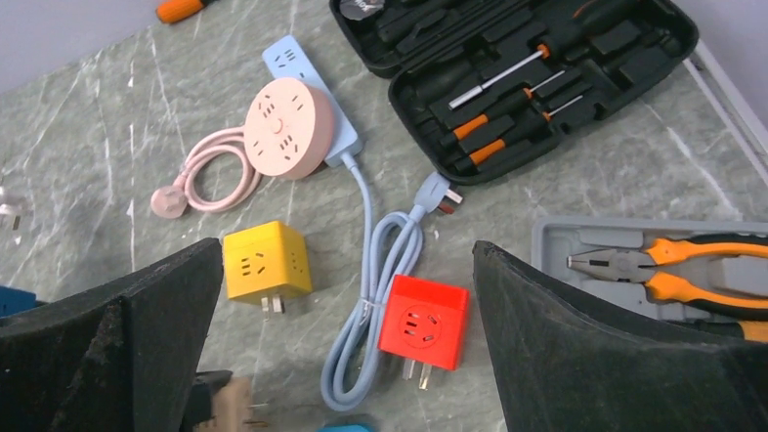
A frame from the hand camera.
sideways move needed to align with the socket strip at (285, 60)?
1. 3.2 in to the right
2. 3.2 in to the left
2. 3.2 in to the left
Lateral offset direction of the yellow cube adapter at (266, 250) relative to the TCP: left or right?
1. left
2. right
1. left
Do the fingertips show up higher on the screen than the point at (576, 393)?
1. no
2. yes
2. yes
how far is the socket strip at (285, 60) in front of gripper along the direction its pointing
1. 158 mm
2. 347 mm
2. 347 mm
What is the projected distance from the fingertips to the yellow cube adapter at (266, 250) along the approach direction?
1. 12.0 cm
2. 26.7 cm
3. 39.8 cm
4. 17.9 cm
1. 12.0 cm
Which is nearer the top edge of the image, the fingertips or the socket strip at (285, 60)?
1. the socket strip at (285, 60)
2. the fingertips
1. the socket strip at (285, 60)
